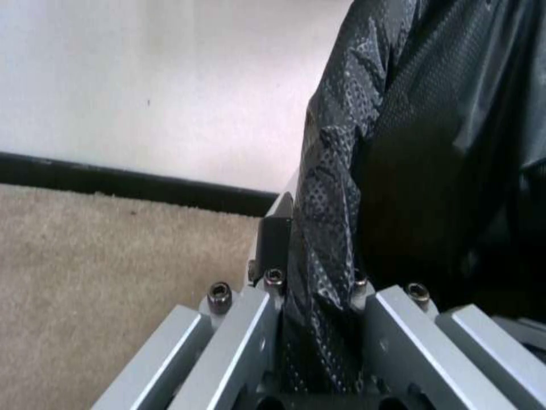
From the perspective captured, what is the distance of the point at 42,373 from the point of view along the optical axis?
0.366 meters

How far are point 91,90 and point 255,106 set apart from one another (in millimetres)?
270

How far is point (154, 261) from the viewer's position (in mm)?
500

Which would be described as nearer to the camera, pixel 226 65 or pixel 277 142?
pixel 226 65

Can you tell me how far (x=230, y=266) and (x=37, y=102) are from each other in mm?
385

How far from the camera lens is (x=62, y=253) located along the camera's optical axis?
469 millimetres

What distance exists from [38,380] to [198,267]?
9.58 inches

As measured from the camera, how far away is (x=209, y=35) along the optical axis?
0.425 meters

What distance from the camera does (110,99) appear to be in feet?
1.525

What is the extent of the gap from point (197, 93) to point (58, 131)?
10.13 inches

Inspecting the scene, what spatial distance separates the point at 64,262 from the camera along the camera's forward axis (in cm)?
46.1

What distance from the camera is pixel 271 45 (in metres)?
0.440

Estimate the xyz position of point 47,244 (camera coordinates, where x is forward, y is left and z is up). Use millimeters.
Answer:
(471, 388, -54)

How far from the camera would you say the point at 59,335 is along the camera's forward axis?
1.300 ft

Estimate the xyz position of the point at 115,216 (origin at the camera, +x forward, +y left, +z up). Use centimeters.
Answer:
(53.3, 30.4, -2.0)

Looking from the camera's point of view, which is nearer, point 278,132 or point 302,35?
point 302,35
